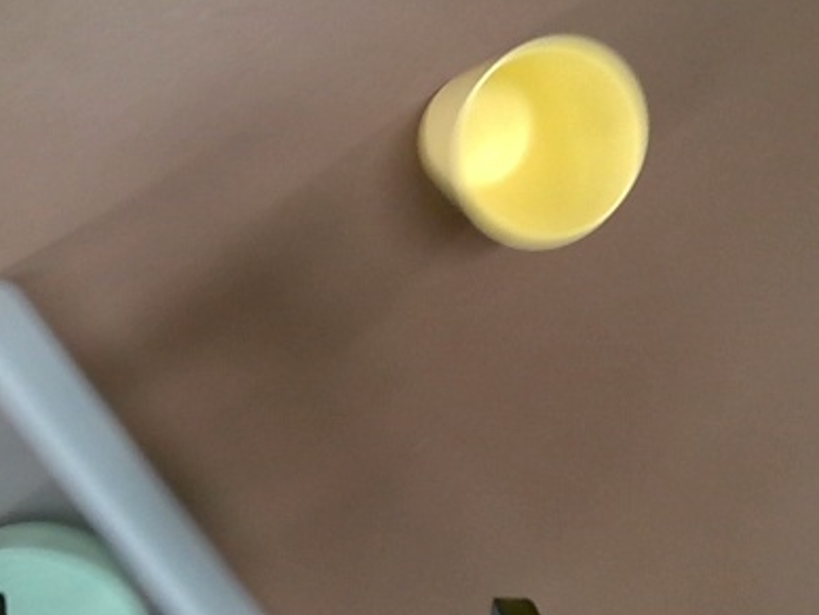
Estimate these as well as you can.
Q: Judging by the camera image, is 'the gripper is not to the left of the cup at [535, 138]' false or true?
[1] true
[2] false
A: [2] false
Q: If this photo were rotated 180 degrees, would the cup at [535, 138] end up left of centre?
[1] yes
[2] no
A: [1] yes
